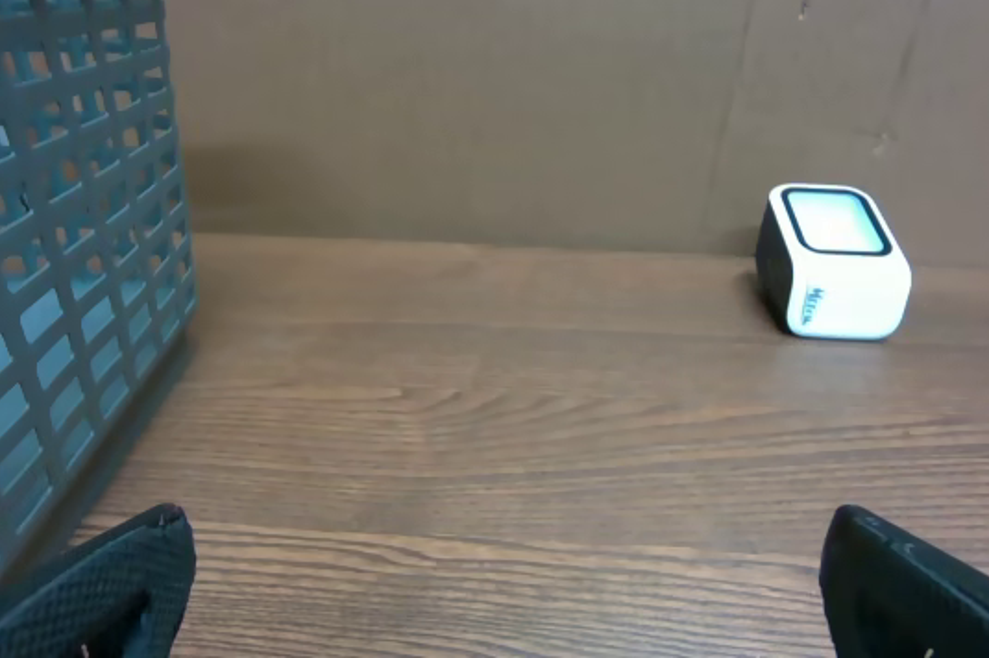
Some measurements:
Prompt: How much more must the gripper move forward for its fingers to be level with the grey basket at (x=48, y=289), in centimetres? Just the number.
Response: 15.9

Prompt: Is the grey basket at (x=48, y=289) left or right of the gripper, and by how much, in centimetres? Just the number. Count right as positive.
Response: -18.7

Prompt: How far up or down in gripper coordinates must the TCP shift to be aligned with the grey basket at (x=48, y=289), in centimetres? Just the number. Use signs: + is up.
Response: -2.3

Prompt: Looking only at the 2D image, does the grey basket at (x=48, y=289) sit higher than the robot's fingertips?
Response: yes

